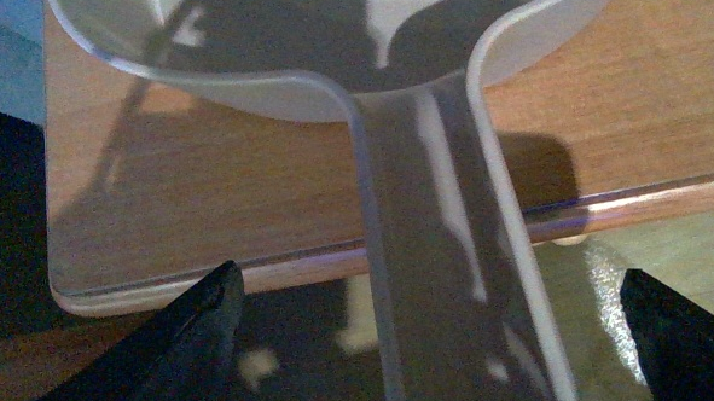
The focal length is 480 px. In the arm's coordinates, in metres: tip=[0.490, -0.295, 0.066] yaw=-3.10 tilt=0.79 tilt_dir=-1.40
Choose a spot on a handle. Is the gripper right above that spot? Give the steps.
Handle: at (479, 383)
Spot straight below the gripper: (428, 283)
Gap right in the picture ≈ 0.009 m
Gap up in the picture ≈ -0.018 m
Picture right, in the arm's axes = (cos(yaw), sin(yaw)) = (cos(-3.10), sin(-3.10)) = (-0.999, -0.042)
Picture up, in the arm's axes = (-sin(yaw), cos(yaw)) = (0.042, -0.999)
Move = gap right × picture right + gap up × picture up = 0.009 × (-0.999, -0.042) + (-0.018) × (0.042, -0.999) = (-0.010, 0.018) m
Target = tip + move = (0.490, -0.295) + (-0.010, 0.018) = (0.480, -0.277) m
Length of the move = √((-0.010)² + 0.018²) = 0.021 m
Lined up (within 0.02 m)? 0.021 ≥ 0.02, so no
